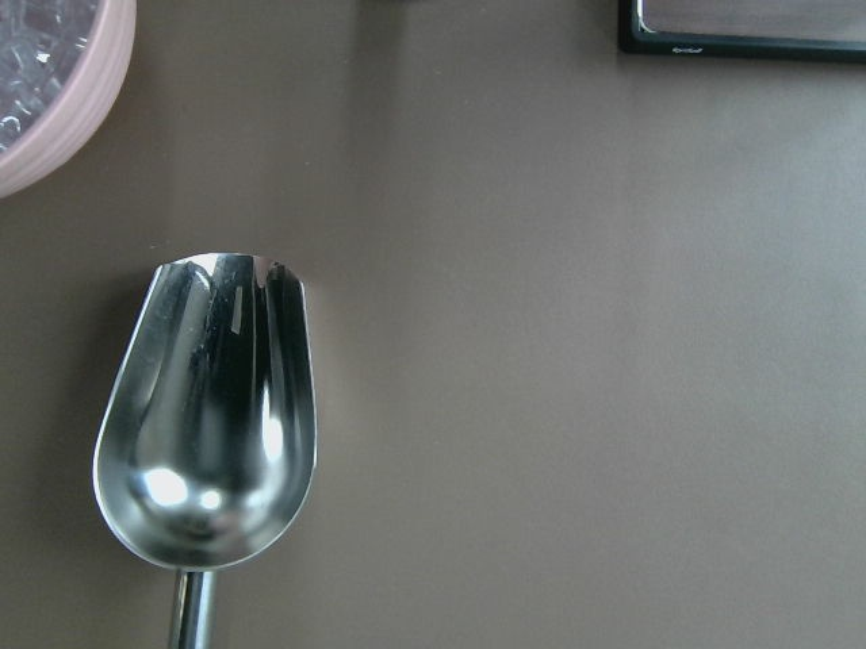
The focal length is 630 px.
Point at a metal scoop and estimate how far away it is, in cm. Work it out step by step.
Pixel: (206, 453)
Endpoints: (170, 567), (266, 259)
Size in the image = sqrt((266 - 170)^2 + (567 - 259)^2) = 323 px
Real size: about 14.8 cm
Distance = focal length * real size / size in the image = 630 * 14.8 / 323 = 28.9 cm
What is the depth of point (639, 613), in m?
0.340
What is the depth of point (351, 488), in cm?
32.6
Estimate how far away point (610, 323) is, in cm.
33.7
